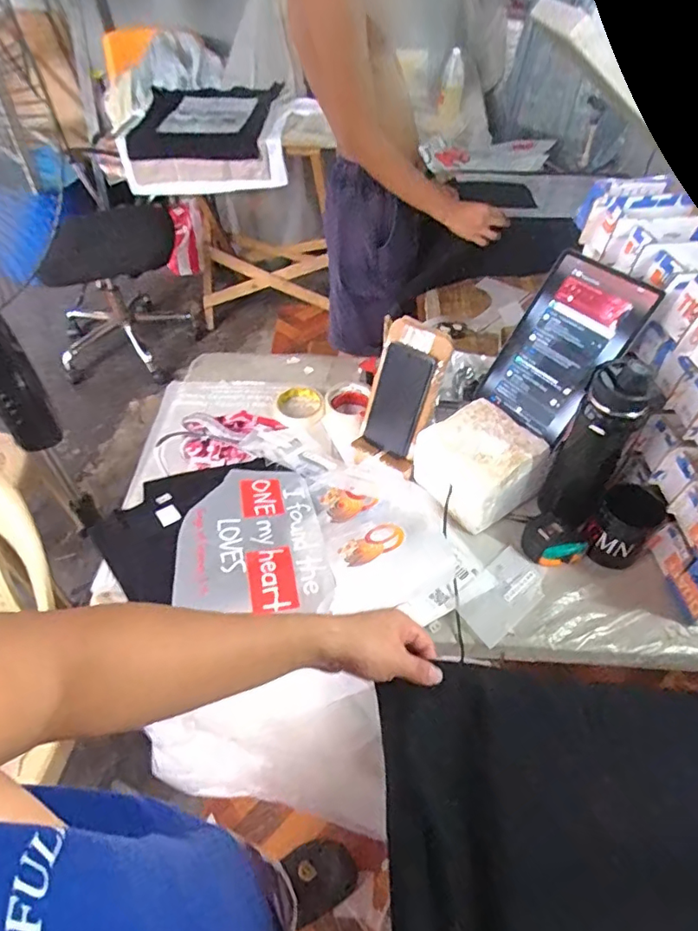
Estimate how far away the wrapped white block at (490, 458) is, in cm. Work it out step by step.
Opposite edges: (431, 424), (516, 509)
Physical size parallel to the image plane: about 18.5 cm
Size in pixels = sqrt((516 - 431)^2 + (509 - 424)^2) = 120 px
Focal length: about 530 px
Distance = focal length * physical size / size in pixels = 530 * 18.5 / 120 = 81.7 cm
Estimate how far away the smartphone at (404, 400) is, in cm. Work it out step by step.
Opposite edges: (410, 346), (375, 452)
Physical size parallel to the image plane: about 17.1 cm
Size in pixels = sqrt((410 - 375)^2 + (452 - 346)^2) = 112 px
Distance = focal length * physical size / size in pixels = 530 * 17.1 / 112 = 80.9 cm
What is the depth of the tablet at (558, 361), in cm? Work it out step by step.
Opposite edges: (617, 271), (516, 423)
Physical size parallel to the image plane: about 26.8 cm
Size in pixels = sqrt((617 - 516)^2 + (423 - 271)^2) = 182 px
Distance = focal length * physical size / size in pixels = 530 * 26.8 / 182 = 78.0 cm
